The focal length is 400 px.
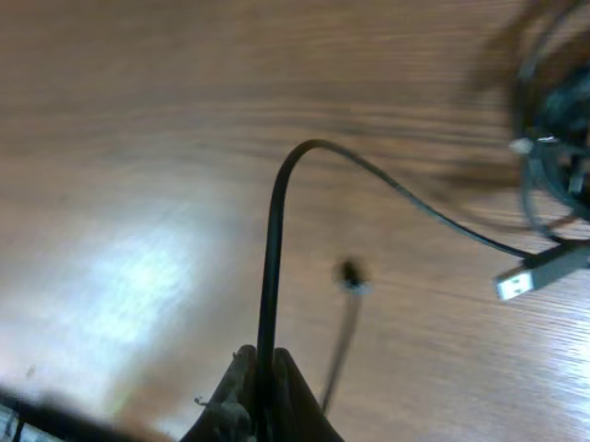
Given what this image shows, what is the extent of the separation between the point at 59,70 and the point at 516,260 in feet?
1.083

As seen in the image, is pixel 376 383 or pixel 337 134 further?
pixel 376 383

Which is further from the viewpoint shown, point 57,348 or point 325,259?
point 57,348

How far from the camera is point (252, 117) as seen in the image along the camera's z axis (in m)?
0.245

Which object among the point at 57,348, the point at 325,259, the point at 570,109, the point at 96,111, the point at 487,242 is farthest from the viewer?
the point at 57,348

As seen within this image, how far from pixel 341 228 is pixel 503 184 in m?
0.091

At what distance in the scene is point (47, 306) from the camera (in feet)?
1.277

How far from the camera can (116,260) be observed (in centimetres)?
33.1

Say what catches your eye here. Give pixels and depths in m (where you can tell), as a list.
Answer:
- coil [585, 136]: 0.192 m
- silver-tipped plug [518, 283]

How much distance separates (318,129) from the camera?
9.21 inches

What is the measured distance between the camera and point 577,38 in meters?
0.182

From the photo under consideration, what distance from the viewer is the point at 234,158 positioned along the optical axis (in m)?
0.259

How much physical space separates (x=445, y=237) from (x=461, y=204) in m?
0.021

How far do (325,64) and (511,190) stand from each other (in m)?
0.118

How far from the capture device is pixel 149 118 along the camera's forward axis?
272 mm

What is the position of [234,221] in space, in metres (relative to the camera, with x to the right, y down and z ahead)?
(-0.043, 0.000, 0.276)

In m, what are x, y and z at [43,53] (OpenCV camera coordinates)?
(-0.188, -0.126, 0.284)

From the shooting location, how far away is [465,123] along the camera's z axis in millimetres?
207
